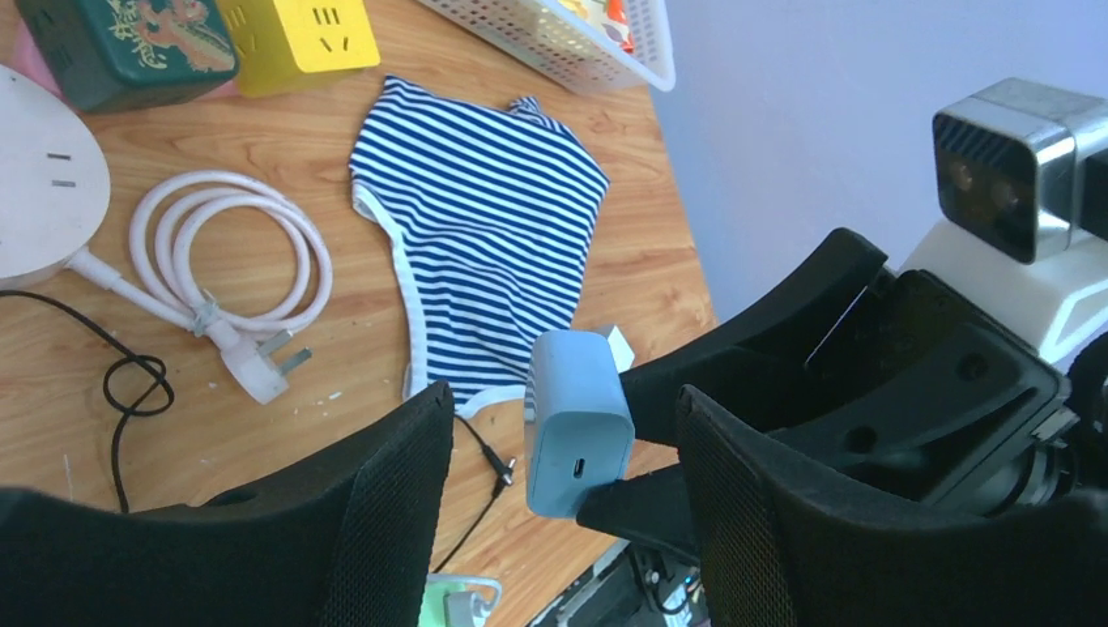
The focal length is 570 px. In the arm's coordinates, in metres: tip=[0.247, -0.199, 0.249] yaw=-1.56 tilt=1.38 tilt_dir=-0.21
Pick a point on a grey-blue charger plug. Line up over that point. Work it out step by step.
Grey-blue charger plug: at (579, 427)
Where the gripper would land: (550, 392)
Error right in the picture ≈ 0.010 m
Error up in the picture ≈ -0.008 m
Picture right, in the arm's axes = (cos(yaw), sin(yaw)) = (cos(-1.56), sin(-1.56)) = (0.011, -1.000)
Picture up, in the arm's axes = (-sin(yaw), cos(yaw)) = (1.000, 0.011)
Move = error right · picture right + error up · picture up = 0.010 · (0.011, -1.000) + (-0.008) · (1.000, 0.011) = (-0.008, -0.010) m
New position = tip + move = (0.247, -0.199) + (-0.008, -0.010) = (0.239, -0.209) m
Length of the move = √((-0.008)² + (-0.010)²) = 0.013 m
Already lined up (within 0.02 m)? 0.013 < 0.02, so yes
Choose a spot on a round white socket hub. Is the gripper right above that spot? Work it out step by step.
Round white socket hub: at (55, 182)
Where the gripper would land: (550, 392)
Error right in the picture ≈ -0.109 m
Error up in the picture ≈ 0.108 m
Picture right, in the arm's axes = (cos(yaw), sin(yaw)) = (cos(-1.56), sin(-1.56)) = (0.011, -1.000)
Picture up, in the arm's axes = (-sin(yaw), cos(yaw)) = (1.000, 0.011)
Move = error right · picture right + error up · picture up = -0.109 · (0.011, -1.000) + 0.108 · (1.000, 0.011) = (0.107, 0.110) m
New position = tip + move = (0.247, -0.199) + (0.107, 0.110) = (0.354, -0.089) m
Length of the move = √(0.107² + 0.110²) = 0.153 m
Lined up (within 0.02 m)? 0.153 ≥ 0.02, so no
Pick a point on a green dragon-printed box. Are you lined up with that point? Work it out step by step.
Green dragon-printed box: at (136, 52)
Where the gripper would land: (550, 392)
Error right in the picture ≈ -0.102 m
Error up in the picture ≈ 0.147 m
Picture right, in the arm's axes = (cos(yaw), sin(yaw)) = (cos(-1.56), sin(-1.56)) = (0.011, -1.000)
Picture up, in the arm's axes = (-sin(yaw), cos(yaw)) = (1.000, 0.011)
Move = error right · picture right + error up · picture up = -0.102 · (0.011, -1.000) + 0.147 · (1.000, 0.011) = (0.146, 0.104) m
New position = tip + move = (0.247, -0.199) + (0.146, 0.104) = (0.393, -0.095) m
Length of the move = √(0.146² + 0.104²) = 0.179 m
Lined up (within 0.02 m)? 0.179 ≥ 0.02, so no
